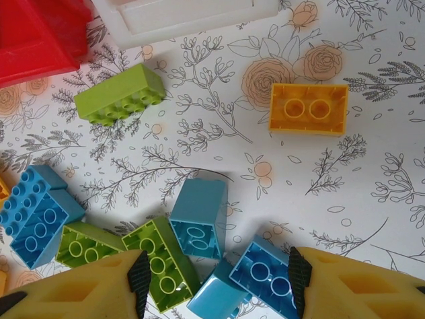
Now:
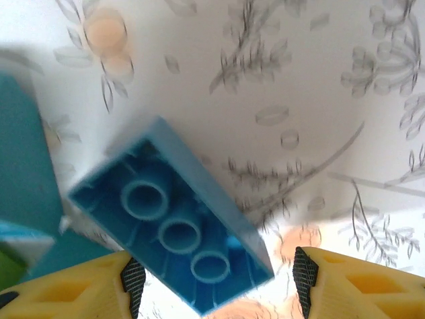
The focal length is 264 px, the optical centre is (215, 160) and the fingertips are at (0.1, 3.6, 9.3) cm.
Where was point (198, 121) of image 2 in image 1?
[299, 208]
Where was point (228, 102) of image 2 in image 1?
[313, 201]
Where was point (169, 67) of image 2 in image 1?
[287, 183]
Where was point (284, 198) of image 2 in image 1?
[345, 255]
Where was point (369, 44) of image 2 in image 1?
[383, 180]
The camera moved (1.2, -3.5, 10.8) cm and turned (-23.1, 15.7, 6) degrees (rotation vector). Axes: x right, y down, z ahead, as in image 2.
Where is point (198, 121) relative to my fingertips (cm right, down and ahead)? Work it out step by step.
In image 1: (299, 208)
Lens distortion: small
Without the rotation = (299, 208) rotated by (23.1, -15.7, -6) degrees = (223, 95)
Disparity in y = 95 - 121 = -26 px
Pixels from centre = 95 - 160 = -65 px
Depth = (focal length · move down - pixels from centre · move ahead) / disparity = (264 · (-3.5) - (-65) · 10.8) / (-26) = (-924 - (-702)) / (-26) = -222 / (-26) = 8.5 cm
Right of the camera = (x - centre x) · depth / focal length = (198 - 215) · 8.5 / 264 = -0.5 cm
Down from the camera = (y - centre y) · depth / focal length = (121 - 160) · 8.5 / 264 = -1.3 cm
From the fingertips = (right, down, depth) - fingertips = (-0.5, -1.3, 8.5) - (0.1, 3.6, 9.3) = (-0.6, -4.9, -0.8) cm
Between the fingers? no
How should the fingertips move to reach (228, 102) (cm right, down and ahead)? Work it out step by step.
In image 1: (313, 201)
Lens distortion: small, but the shift is too small to rely on once the turn is undone
Depth by eye ≈ 8.8 cm
Right of the camera = (x - centre x) · depth / focal length = (228 - 215) · 8.8 / 264 = 0.4 cm
Down from the camera = (y - centre y) · depth / focal length = (102 - 160) · 8.8 / 264 = -1.9 cm
From the fingertips = (right, down, depth) - fingertips = (0.4, -1.9, 8.8) - (0.1, 3.6, 9.3) = (0.3, -5.5, -0.5) cm
Between the fingers? no
